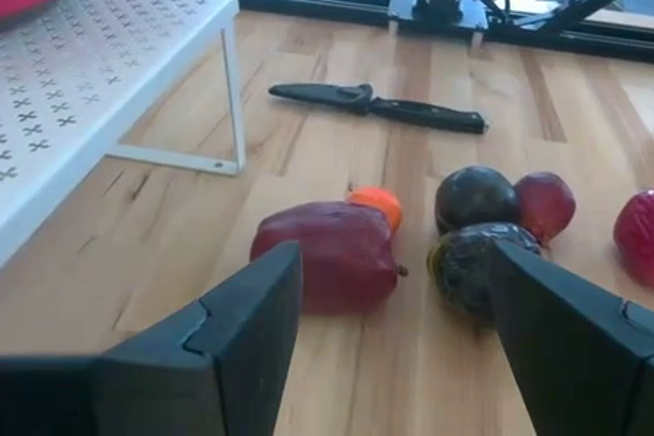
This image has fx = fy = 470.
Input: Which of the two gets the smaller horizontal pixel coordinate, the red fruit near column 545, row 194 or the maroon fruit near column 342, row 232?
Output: The maroon fruit.
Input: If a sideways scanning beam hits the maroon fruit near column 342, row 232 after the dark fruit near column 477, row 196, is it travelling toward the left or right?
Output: Left.
